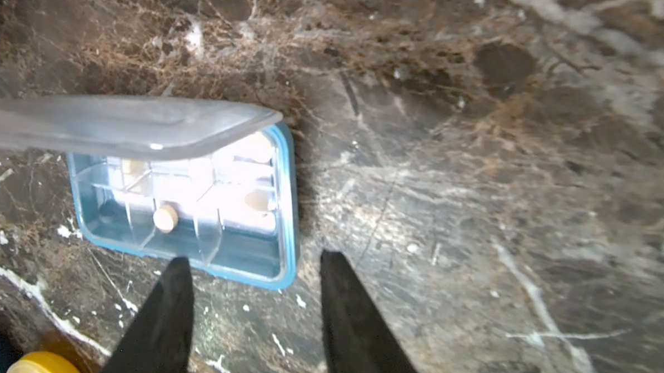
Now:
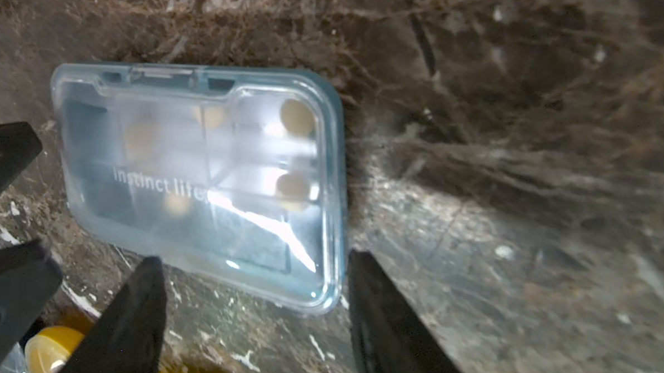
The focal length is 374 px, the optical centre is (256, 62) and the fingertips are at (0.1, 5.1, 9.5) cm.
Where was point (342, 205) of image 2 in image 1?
[294, 218]
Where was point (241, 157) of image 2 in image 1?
[217, 180]
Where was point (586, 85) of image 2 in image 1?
[455, 123]
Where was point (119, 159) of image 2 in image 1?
[118, 183]
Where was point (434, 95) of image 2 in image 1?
[359, 130]
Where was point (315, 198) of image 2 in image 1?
[273, 212]
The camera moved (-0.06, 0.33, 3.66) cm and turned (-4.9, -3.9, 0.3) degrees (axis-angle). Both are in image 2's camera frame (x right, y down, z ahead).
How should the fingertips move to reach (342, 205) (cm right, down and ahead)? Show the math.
Match in image 1: (294, 218)
Lens distortion: small, but non-square pixels can throw off triangulation
Depth ≈ 11.3 cm
Right of the camera ≈ 2.6 cm
Down from the camera ≈ 4.1 cm
From the fingertips = (right, down, depth) - fingertips = (2.6, 4.1, 11.3) - (0.1, 5.1, 9.5) = (2.5, -1.0, 1.8) cm
Is that point where the fingertips would close? no
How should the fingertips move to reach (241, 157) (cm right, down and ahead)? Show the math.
Match in image 1: (217, 180)
Lens distortion: small, but non-square pixels can throw off triangulation
Depth ≈ 12.6 cm
Right of the camera ≈ -0.5 cm
Down from the camera ≈ 3.0 cm
From the fingertips = (right, down, depth) - fingertips = (-0.5, 3.0, 12.6) - (0.1, 5.1, 9.5) = (-0.6, -2.1, 3.1) cm
Is that point where the fingertips would close? no
